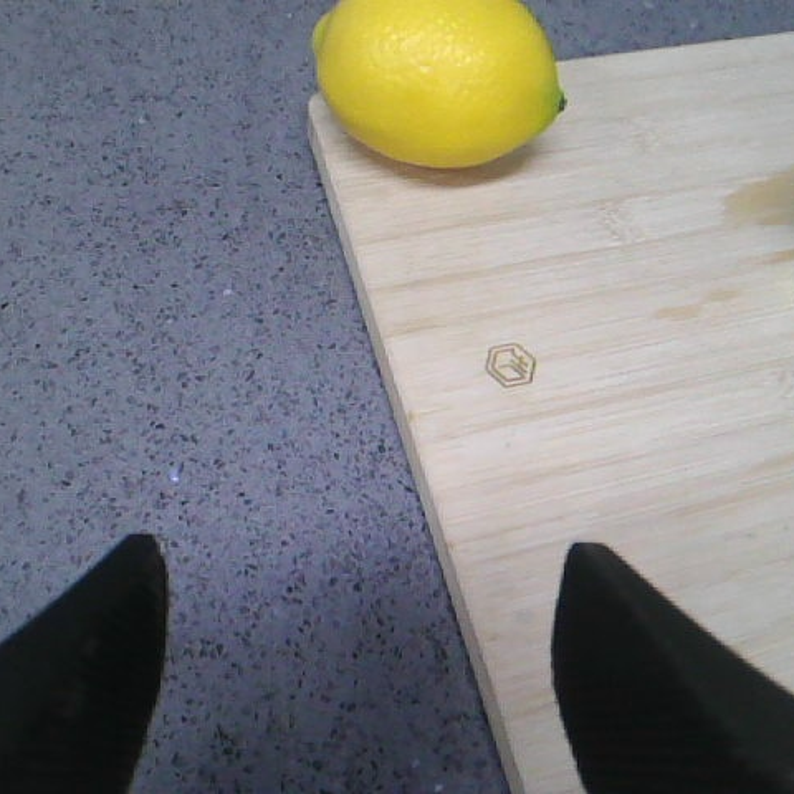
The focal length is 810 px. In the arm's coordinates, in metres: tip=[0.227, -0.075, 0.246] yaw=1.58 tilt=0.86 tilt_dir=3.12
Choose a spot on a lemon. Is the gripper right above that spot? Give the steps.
Lemon: pixel (439, 83)
Where the gripper would land: (329, 704)
Gap right in the picture ≈ 0.027 m
Gap up in the picture ≈ 0.181 m
Picture right, in the arm's axes = (cos(yaw), sin(yaw)) = (cos(1.58), sin(1.58)) = (-0.009, 1.000)
Picture up, in the arm's axes = (-sin(yaw), cos(yaw)) = (-1.000, -0.009)
Move = gap right · picture right + gap up · picture up = 0.027 · (-0.009, 1.000) + 0.181 · (-1.000, -0.009) = (-0.181, 0.025) m
Goal = tip + move = (0.227, -0.075) + (-0.181, 0.025) = (0.046, -0.050) m
Distance to move = √((-0.181)² + 0.025²) = 0.183 m
Lined up (within 0.02 m)? 0.183 ≥ 0.02, so no
